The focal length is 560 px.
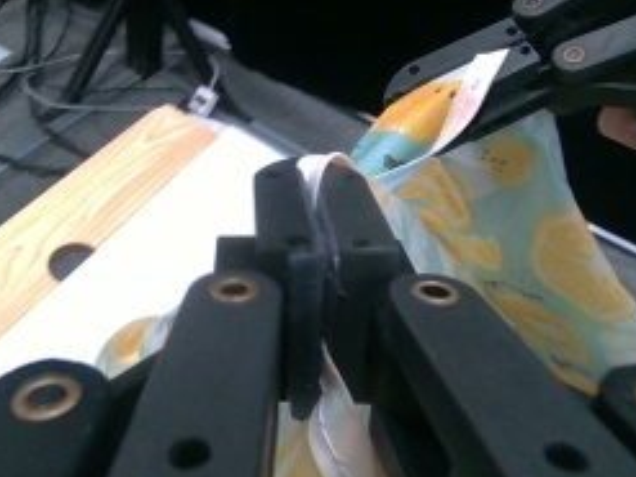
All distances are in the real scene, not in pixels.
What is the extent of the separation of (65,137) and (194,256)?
1078mm

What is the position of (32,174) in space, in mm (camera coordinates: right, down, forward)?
(-706, -160, 1323)

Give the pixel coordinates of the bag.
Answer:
[516,223]

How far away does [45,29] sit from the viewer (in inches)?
65.70

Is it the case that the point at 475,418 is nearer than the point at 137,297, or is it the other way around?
the point at 475,418

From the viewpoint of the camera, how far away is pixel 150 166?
24.50 inches

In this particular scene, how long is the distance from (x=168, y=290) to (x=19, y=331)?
13.0 centimetres

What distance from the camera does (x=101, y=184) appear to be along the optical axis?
1.923ft

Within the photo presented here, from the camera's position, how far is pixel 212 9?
159.1 cm

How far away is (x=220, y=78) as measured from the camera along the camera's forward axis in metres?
1.67

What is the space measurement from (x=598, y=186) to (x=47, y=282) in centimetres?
142.7

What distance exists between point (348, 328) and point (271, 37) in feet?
4.96

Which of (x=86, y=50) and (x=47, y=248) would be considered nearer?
(x=47, y=248)

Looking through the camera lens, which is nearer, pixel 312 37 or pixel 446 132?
pixel 446 132

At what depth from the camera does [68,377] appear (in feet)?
0.20

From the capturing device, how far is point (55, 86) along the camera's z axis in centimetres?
152.2

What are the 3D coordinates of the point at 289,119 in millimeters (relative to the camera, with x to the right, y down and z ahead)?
(-87, -345, 1648)

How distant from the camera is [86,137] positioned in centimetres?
143.9
